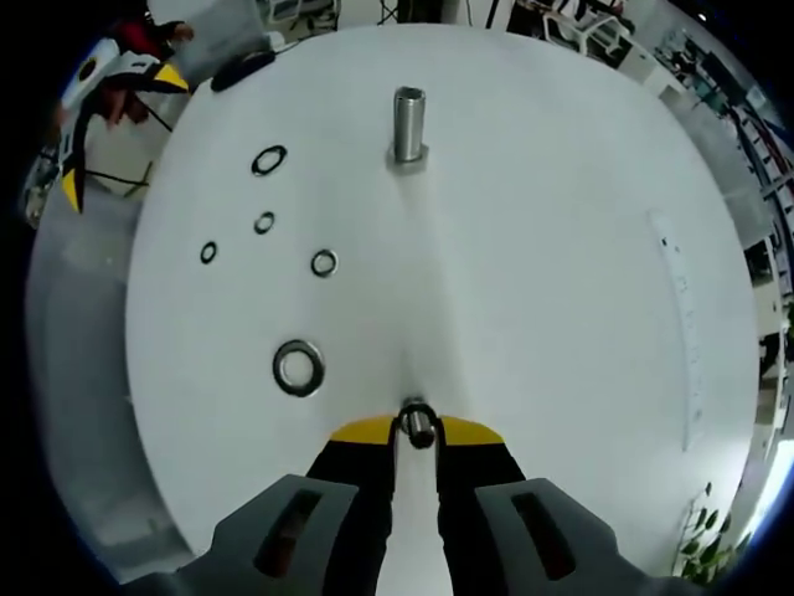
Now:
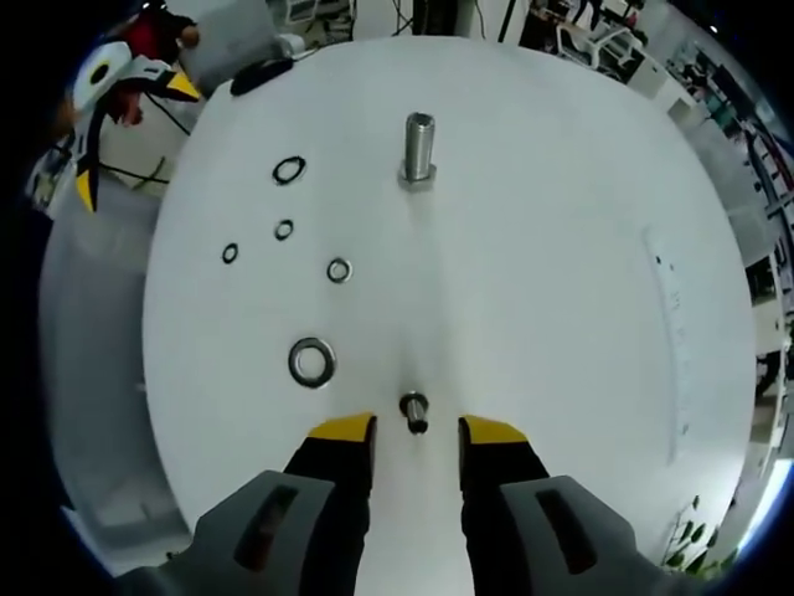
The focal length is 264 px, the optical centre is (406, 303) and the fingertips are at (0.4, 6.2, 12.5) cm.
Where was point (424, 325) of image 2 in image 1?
[422, 320]
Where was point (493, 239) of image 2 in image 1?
[492, 223]
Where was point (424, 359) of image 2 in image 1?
[424, 357]
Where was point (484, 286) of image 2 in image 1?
[485, 274]
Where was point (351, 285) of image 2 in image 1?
[338, 279]
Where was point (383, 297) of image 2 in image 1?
[375, 290]
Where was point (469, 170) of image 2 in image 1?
[463, 152]
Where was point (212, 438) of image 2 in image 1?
[201, 453]
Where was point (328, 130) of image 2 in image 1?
[310, 118]
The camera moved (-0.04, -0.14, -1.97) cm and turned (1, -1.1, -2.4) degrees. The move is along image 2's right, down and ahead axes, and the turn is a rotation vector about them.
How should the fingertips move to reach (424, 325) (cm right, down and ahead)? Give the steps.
In image 1: (422, 320)
Lens distortion: small
Without the rotation = (422, 320) rotated by (-1, 1.1, 2.4) degrees = (426, 325)
Disparity in x = 426 − 424 = 2 px, too small to triangulate
Depth ≈ 18.0 cm
Right of the camera = (x − centre x) × depth ÷ focal length = (424 − 406) × 18.0 ÷ 264 = 1.2 cm
Down from the camera = (y − centre y) × depth ÷ focal length = (325 − 303) × 18.0 ÷ 264 = 1.5 cm
From the fingertips = (right, down, depth) − fingertips = (1.2, 1.5, 18.0) − (0.4, 6.2, 12.5) = (0.8, -4.7, 5.5) cm
Is that point where the fingertips would close? no
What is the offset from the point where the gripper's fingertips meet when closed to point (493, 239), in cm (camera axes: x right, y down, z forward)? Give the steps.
In image 1: (492, 223)
Lens distortion: small
Without the rotation = (492, 223) rotated by (-1, 1.1, 2.4) degrees = (500, 231)
Disparity in y = 231 − 239 = -8 px, too small to triangulate
Depth ≈ 19.5 cm
Right of the camera ≈ 6.8 cm
Down from the camera ≈ -5.1 cm
From the fingertips = (right, down, depth) − fingertips = (6.8, -5.1, 19.5) − (0.4, 6.2, 12.5) = (6.4, -11.3, 7.0) cm
Is that point where the fingertips would close? no
